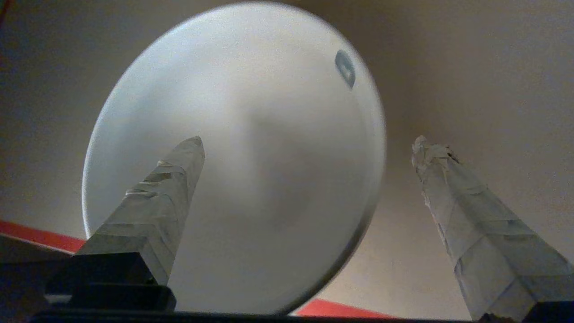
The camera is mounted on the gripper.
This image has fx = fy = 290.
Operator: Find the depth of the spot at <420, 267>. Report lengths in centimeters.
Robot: 12.2 centimeters
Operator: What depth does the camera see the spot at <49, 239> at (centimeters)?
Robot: 20.0 centimeters
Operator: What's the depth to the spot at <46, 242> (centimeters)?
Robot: 20.0 centimeters
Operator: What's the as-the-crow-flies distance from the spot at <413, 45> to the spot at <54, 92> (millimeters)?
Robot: 272 millimeters
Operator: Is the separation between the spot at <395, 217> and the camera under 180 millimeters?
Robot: yep
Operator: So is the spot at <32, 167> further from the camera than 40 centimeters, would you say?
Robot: nope
